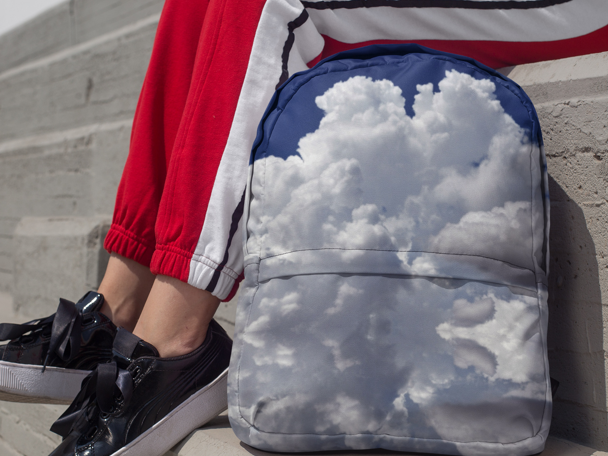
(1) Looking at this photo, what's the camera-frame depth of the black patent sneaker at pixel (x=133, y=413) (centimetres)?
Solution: 92.1
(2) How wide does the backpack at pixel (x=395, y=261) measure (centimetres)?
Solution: 30.5
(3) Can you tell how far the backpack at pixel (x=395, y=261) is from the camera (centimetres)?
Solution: 87.7
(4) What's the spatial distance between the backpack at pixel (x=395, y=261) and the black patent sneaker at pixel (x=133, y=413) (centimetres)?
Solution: 31.9
